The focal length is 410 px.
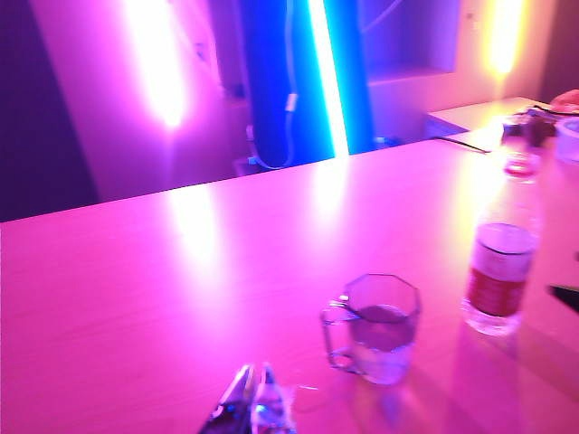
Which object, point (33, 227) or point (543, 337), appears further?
point (33, 227)

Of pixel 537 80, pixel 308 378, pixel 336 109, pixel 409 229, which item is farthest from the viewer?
pixel 537 80

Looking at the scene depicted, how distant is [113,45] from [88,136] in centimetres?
30.7

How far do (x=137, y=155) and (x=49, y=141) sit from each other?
0.909 ft

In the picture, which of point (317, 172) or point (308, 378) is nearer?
point (308, 378)

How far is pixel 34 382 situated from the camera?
493 mm

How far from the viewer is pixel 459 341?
0.510 metres

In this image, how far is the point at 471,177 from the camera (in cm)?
91.0

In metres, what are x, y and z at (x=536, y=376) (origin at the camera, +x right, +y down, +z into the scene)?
(0.266, 0.177, 0.460)

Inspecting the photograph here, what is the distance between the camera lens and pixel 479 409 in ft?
1.410

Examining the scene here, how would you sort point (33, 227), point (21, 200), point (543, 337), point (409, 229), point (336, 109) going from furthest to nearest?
point (21, 200) > point (336, 109) > point (33, 227) > point (409, 229) > point (543, 337)

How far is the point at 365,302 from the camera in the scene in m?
0.470

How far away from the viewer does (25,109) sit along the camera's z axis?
1315mm

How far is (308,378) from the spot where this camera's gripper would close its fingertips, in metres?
0.408

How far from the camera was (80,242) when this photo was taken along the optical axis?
765mm

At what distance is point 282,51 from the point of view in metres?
1.329

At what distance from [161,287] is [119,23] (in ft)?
3.245

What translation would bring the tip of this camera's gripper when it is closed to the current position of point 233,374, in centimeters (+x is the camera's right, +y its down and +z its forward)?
(-6.6, 14.7, 39.2)

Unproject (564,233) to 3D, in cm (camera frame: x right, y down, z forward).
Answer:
(45.3, 2.6, 70.0)

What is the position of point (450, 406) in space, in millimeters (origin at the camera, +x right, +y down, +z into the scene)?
(161, 198, 435)

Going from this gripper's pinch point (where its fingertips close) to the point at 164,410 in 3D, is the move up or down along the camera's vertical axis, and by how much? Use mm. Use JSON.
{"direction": "down", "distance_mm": 172}

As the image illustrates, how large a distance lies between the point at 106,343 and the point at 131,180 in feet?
3.439

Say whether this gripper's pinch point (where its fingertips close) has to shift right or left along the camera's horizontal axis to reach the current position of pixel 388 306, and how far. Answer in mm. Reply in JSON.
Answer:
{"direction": "right", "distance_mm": 114}

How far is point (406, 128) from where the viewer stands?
1.833m

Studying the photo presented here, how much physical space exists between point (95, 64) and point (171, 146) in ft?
1.112

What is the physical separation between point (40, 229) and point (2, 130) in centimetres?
73.9
